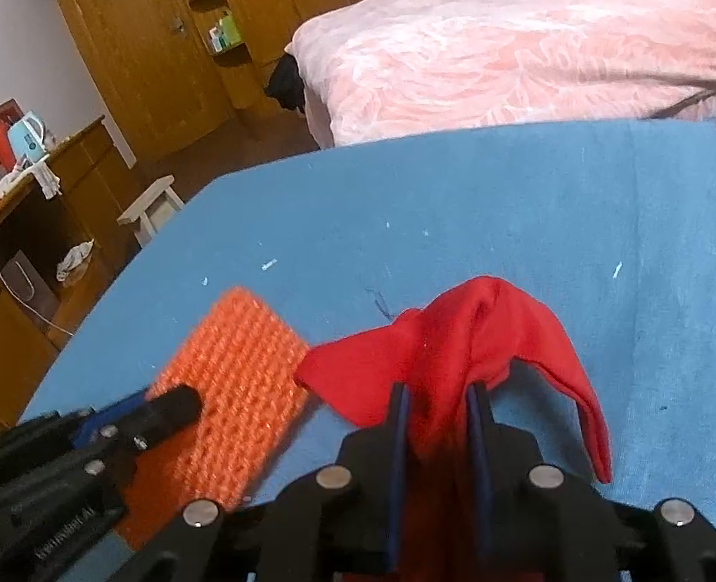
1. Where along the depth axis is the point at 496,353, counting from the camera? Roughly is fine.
It's roughly 125 mm from the lens.
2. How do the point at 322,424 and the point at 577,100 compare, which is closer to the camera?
The point at 322,424 is closest.
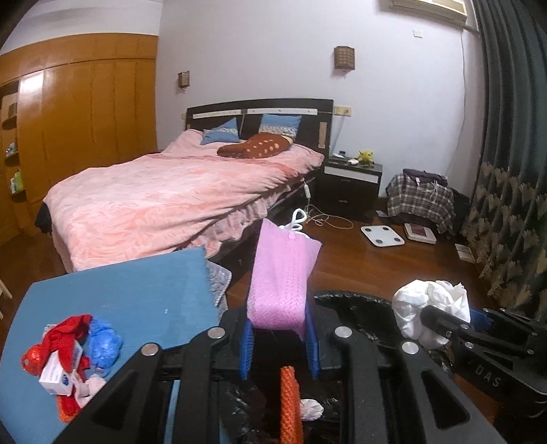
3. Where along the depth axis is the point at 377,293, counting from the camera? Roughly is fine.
It's roughly 1044 mm from the lens.
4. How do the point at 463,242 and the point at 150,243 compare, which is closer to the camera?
The point at 150,243 is closest.
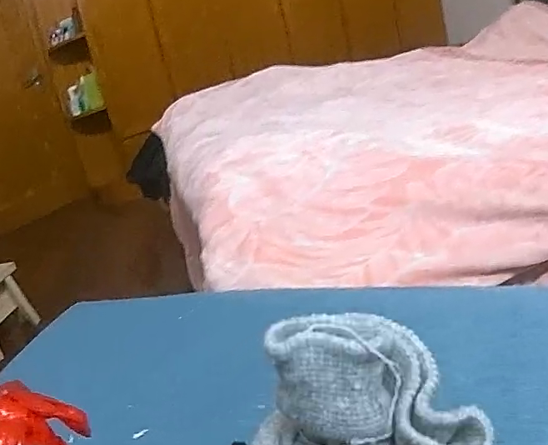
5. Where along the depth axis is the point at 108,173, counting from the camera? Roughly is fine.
It's roughly 3225 mm from the lens.
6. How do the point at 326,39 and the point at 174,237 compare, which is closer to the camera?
The point at 174,237 is closest.
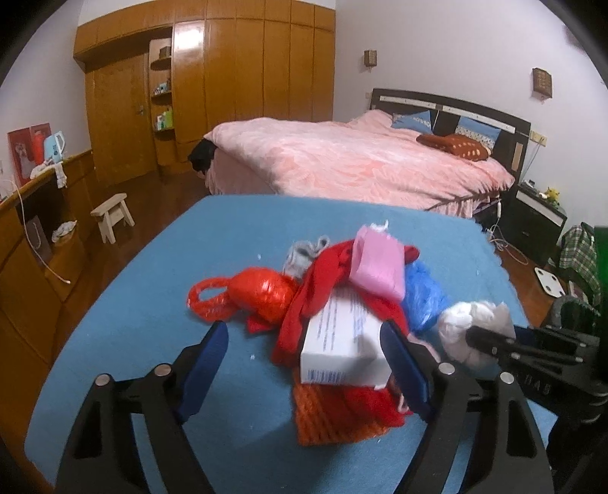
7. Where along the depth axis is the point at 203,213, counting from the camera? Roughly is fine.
It's roughly 400 mm from the lens.
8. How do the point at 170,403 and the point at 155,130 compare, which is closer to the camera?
The point at 170,403 is closest.
